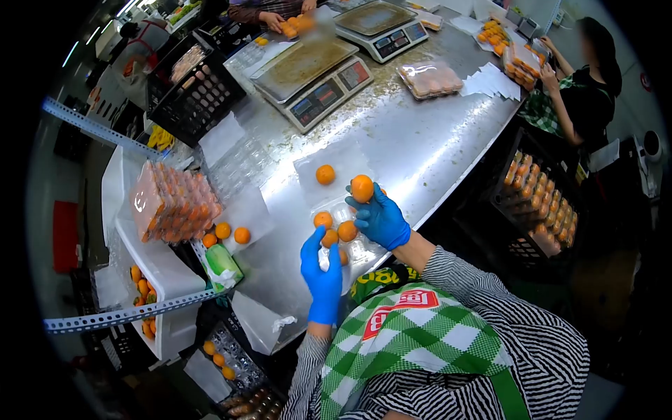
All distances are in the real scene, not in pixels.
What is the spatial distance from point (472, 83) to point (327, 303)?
2.918 ft

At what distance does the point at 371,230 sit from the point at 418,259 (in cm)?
10.8

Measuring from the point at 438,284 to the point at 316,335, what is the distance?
24.2 centimetres

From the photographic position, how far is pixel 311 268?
35.5 cm

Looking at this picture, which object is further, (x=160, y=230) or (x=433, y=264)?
(x=160, y=230)

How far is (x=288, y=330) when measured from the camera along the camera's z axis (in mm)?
578

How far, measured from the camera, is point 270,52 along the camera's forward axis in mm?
753

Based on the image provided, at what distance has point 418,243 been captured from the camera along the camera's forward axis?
1.250 ft

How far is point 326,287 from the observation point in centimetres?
35.1

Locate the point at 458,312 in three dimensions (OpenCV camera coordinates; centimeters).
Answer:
(12.1, 11.2, 20.0)

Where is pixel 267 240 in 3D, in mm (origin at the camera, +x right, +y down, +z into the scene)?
(-255, 88, 624)

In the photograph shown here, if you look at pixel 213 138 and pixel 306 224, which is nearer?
pixel 306 224

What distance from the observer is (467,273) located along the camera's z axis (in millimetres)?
338

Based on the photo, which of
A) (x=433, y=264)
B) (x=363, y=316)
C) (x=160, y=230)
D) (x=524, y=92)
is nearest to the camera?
(x=363, y=316)

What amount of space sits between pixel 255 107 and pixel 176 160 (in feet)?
1.46

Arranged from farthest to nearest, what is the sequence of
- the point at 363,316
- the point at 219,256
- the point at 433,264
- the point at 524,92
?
the point at 524,92
the point at 219,256
the point at 433,264
the point at 363,316

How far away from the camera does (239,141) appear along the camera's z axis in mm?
688

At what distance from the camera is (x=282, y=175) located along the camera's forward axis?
645 mm

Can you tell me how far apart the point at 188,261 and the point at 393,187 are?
73.0 cm

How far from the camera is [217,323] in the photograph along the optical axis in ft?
1.72

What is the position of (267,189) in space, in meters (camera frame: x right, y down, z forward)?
(-0.265, -0.073, 0.646)

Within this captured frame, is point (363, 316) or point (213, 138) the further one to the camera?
point (213, 138)

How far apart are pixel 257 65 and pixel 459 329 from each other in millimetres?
1123
